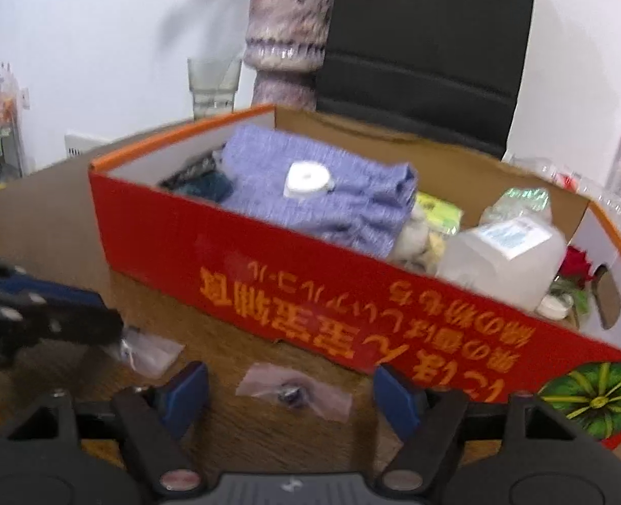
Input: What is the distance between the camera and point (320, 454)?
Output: It's roughly 14.1 cm from the lens.
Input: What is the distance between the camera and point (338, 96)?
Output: It's roughly 48.1 cm from the lens.
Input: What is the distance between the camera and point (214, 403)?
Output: It's roughly 15.7 cm from the lens.
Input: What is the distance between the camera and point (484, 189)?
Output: It's roughly 31.0 cm from the lens.
